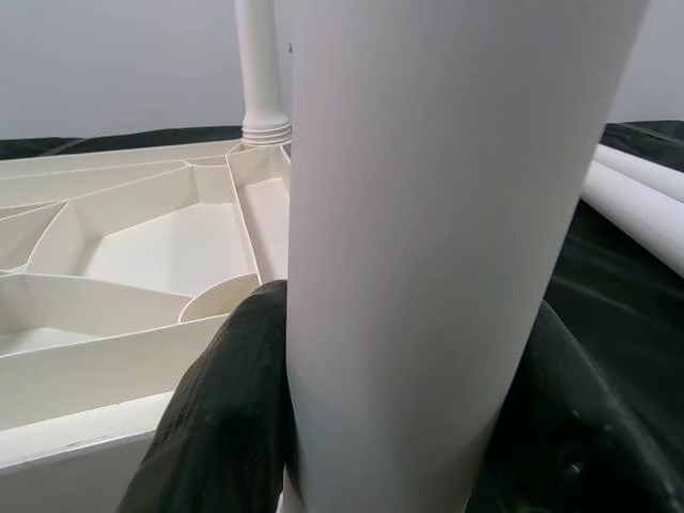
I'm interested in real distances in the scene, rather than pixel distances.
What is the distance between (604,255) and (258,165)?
0.28 m

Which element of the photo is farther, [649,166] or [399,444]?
[649,166]

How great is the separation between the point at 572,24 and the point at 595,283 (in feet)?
0.87

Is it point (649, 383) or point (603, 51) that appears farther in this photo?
point (649, 383)

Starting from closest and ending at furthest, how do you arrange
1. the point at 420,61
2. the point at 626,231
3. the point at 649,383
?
the point at 420,61, the point at 649,383, the point at 626,231

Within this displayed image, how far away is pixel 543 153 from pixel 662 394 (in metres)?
0.20

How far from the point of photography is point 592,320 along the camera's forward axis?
24.0 cm

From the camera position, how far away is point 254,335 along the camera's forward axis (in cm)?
6.4

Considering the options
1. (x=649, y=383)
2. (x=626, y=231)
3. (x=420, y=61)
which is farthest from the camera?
(x=626, y=231)

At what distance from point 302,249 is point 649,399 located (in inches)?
7.97

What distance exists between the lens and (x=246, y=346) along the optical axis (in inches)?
2.43

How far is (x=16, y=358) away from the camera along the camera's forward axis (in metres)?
0.14

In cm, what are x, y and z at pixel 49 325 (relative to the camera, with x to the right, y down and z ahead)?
(-14.8, 3.8, 21.7)

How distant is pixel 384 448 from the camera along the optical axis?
0.193 ft

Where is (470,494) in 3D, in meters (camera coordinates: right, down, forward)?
(0.020, 0.038, 0.067)

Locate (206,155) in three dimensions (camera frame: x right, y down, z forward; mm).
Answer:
(-116, -83, 370)

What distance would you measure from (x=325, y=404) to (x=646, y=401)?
19.1 centimetres

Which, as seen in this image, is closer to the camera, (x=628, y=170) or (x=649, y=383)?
(x=649, y=383)

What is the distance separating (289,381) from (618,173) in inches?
14.75

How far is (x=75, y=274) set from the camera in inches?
10.59

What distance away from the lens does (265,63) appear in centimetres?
36.3

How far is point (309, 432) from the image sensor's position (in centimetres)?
6.3

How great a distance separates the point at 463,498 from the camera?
0.215ft
